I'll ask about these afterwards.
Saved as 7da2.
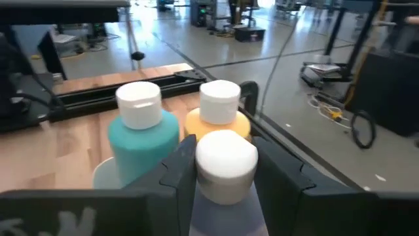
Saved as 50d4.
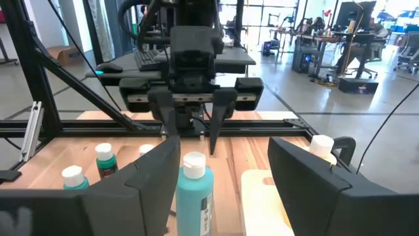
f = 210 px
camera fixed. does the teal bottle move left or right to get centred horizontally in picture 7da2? right
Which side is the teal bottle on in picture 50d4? left
